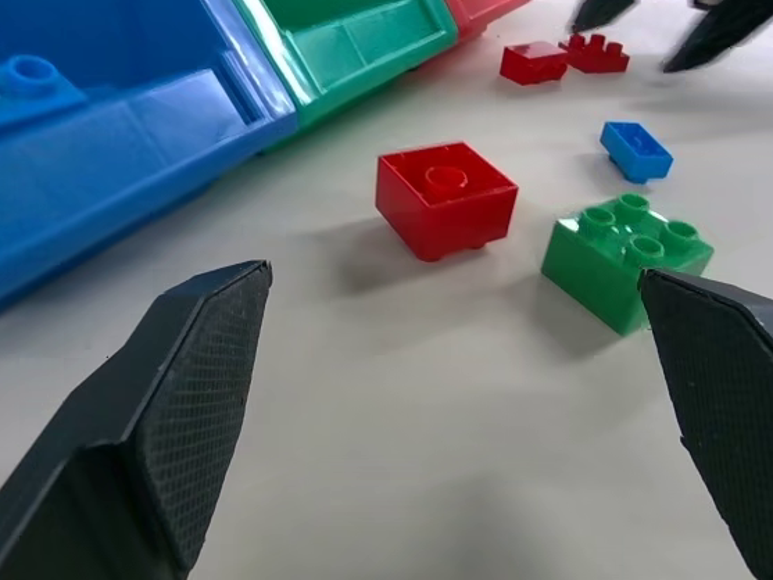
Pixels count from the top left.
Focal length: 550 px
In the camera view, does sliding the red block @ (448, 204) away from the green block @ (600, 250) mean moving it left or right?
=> Left
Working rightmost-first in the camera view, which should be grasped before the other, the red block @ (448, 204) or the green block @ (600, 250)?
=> The green block
